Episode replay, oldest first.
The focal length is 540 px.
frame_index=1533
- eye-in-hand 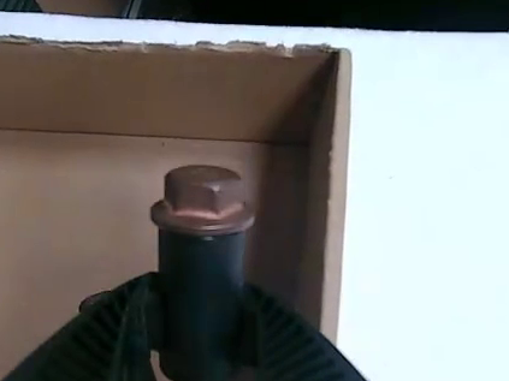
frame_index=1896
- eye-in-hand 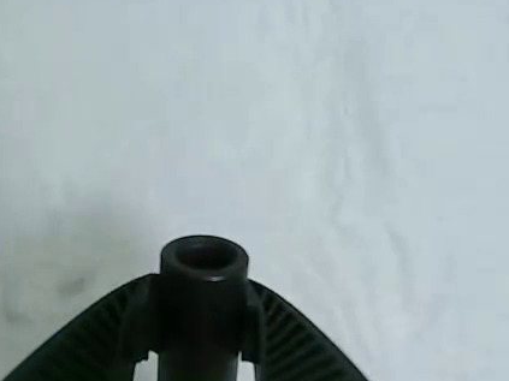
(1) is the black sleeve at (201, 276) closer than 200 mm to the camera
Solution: Yes.
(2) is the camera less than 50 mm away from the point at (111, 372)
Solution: No.
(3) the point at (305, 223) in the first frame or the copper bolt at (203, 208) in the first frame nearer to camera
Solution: The copper bolt at (203, 208) in the first frame is in front.
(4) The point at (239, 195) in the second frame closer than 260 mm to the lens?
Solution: Yes.
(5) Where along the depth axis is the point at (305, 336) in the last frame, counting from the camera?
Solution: Its depth is about 110 mm.
